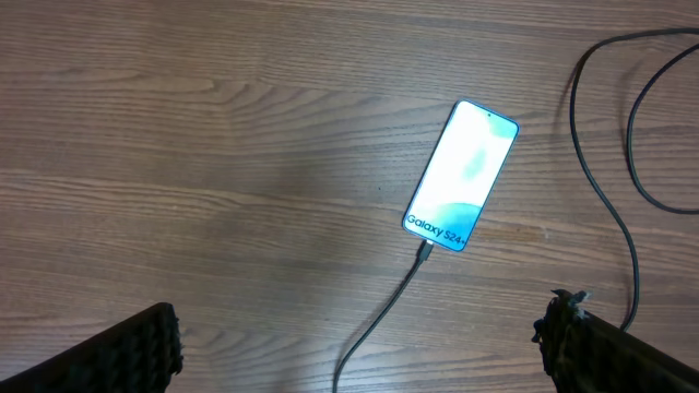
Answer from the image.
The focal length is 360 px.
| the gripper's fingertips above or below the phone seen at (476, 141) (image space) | below |
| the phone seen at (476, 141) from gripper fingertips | 33.9 centimeters |
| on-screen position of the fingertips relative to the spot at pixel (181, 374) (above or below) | above |
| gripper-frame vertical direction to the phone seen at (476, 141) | down |
